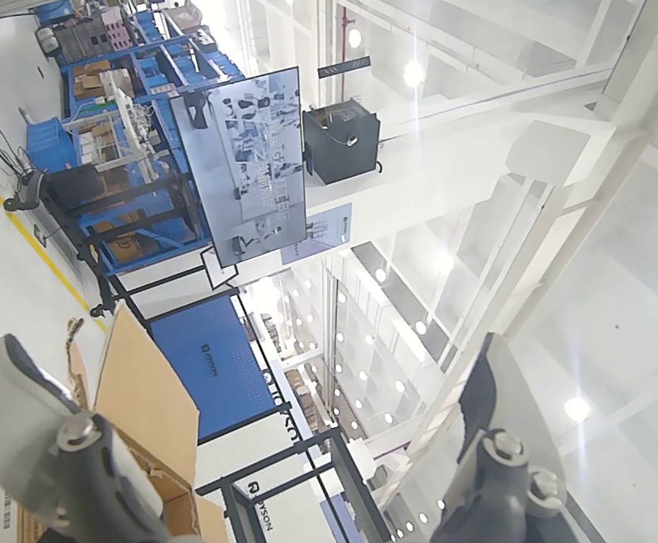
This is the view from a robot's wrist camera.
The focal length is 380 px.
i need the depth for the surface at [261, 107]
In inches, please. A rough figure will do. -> 100 inches
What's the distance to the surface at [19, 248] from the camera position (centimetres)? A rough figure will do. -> 191 centimetres
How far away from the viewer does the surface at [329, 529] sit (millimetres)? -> 2614 millimetres
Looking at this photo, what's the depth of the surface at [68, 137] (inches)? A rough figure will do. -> 113 inches
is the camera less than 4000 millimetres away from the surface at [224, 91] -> yes
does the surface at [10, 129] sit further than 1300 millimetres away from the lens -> yes
